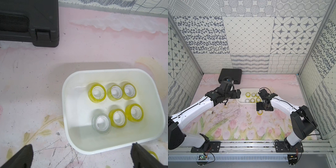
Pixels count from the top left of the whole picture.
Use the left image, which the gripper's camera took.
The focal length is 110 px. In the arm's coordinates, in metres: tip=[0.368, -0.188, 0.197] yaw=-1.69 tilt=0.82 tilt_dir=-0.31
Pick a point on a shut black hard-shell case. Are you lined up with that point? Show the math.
Shut black hard-shell case: at (1, 22)
Spot straight below the gripper: (70, 140)
Gap right in the image: about -0.175 m
Gap up in the image: about 0.250 m
Image right, in the arm's axes = (cos(yaw), sin(yaw)) = (cos(-1.69), sin(-1.69)) = (-0.119, -0.993)
Image up, in the arm's axes = (-sin(yaw), cos(yaw)) = (0.993, -0.119)
Move = gap right * image right + gap up * image up = -0.175 * (-0.119, -0.993) + 0.250 * (0.993, -0.119) = (0.269, 0.144) m
New position = tip + move = (0.368, -0.188) + (0.269, 0.144) = (0.637, -0.044) m
Length of the move = sqrt(0.269^2 + 0.144^2) = 0.305 m
Lined up (within 0.02 m)? 0.305 >= 0.02, so no
